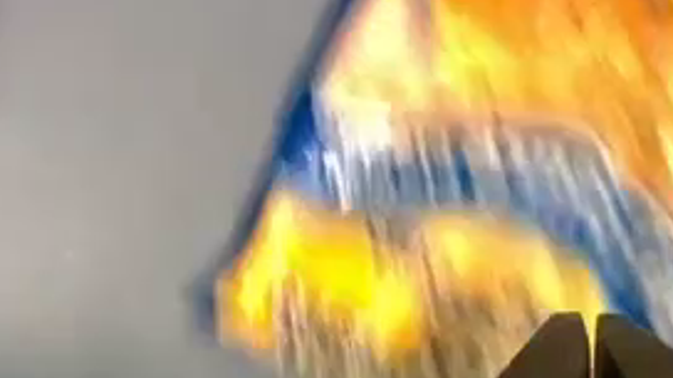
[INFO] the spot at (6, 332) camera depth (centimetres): 27
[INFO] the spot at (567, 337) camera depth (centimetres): 9
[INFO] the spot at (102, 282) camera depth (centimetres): 24
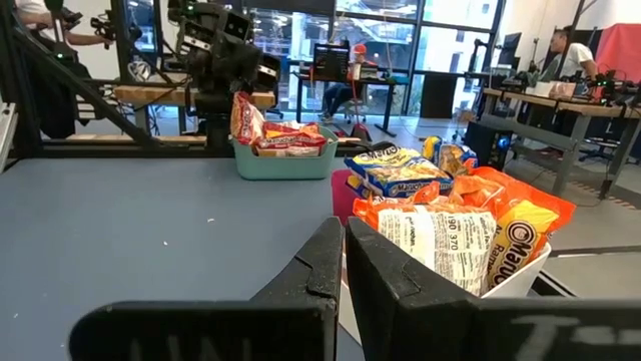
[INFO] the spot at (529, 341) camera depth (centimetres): 4
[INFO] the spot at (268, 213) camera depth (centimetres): 50
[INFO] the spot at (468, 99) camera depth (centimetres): 545
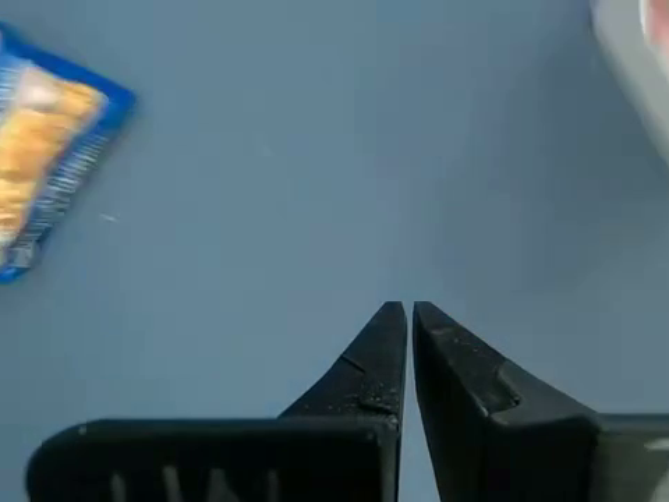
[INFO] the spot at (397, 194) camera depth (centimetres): 24
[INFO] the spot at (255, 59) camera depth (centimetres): 26
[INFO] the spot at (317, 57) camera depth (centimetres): 25
